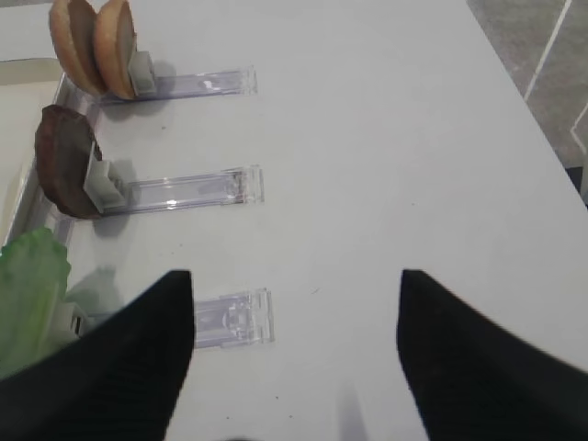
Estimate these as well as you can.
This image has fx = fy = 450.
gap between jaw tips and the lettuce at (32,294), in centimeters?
Roughly 22.6 centimeters.

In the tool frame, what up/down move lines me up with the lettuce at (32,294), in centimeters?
Down by 8.4 centimeters.

